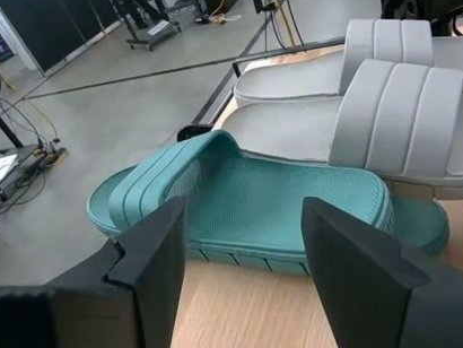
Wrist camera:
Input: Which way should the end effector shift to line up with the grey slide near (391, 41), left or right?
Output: right
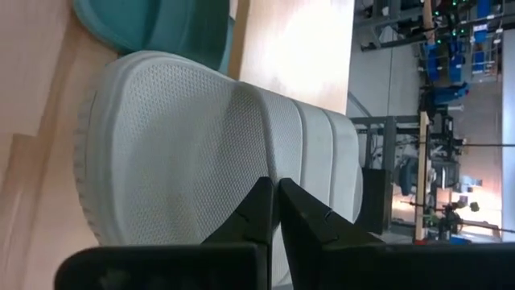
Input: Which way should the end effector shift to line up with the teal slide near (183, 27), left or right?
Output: left
